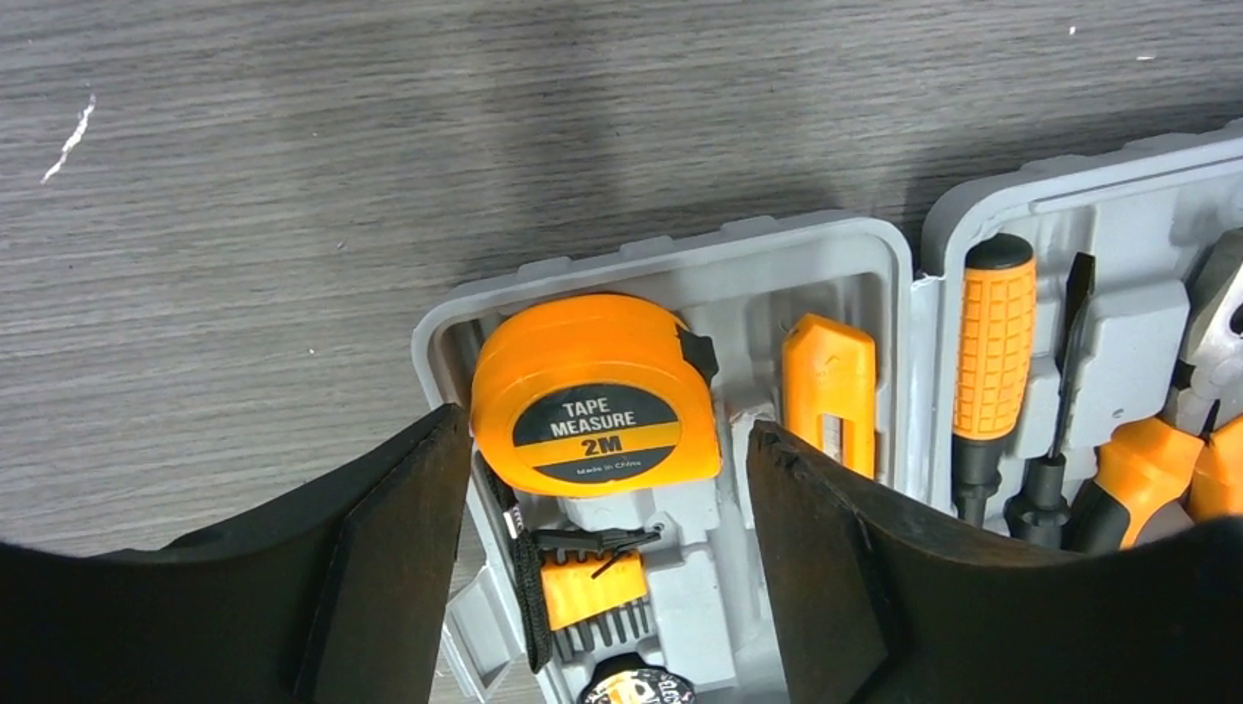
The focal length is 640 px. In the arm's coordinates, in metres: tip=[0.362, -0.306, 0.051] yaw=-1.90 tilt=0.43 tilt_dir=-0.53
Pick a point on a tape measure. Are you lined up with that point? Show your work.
Tape measure: at (592, 426)
Where the gripper would land: (607, 427)
Offset right in the image ≈ -0.003 m
Offset up in the image ≈ 0.000 m
Image right, in the arm's axes = (cos(yaw), sin(yaw)) = (cos(-1.90), sin(-1.90)) = (-0.323, -0.946)
Image up, in the arm's axes = (-sin(yaw), cos(yaw)) = (0.946, -0.323)
Move = offset right * image right + offset up * image up = -0.003 * (-0.323, -0.946) + 0.000 * (0.946, -0.323) = (0.001, 0.003) m
Goal = tip + move = (0.362, -0.306) + (0.001, 0.003) = (0.363, -0.303) m
Length of the move = sqrt(0.001^2 + 0.003^2) = 0.003 m
Lined up (within 0.02 m)? 0.003 < 0.02, so yes
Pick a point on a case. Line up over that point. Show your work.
Case: at (1141, 204)
Where the gripper would land: (607, 427)
Offset right in the image ≈ 0.138 m
Offset up in the image ≈ 0.047 m
Image right, in the arm's axes = (cos(yaw), sin(yaw)) = (cos(-1.90), sin(-1.90)) = (-0.323, -0.946)
Image up, in the arm's axes = (-sin(yaw), cos(yaw)) = (0.946, -0.323)
Move = offset right * image right + offset up * image up = 0.138 * (-0.323, -0.946) + 0.047 * (0.946, -0.323) = (0.000, -0.146) m
Goal = tip + move = (0.362, -0.306) + (0.000, -0.146) = (0.362, -0.452) m
Length of the move = sqrt(0.000^2 + (-0.146)^2) = 0.146 m
Lined up before moving (within 0.02 m)? 0.146 >= 0.02, so no
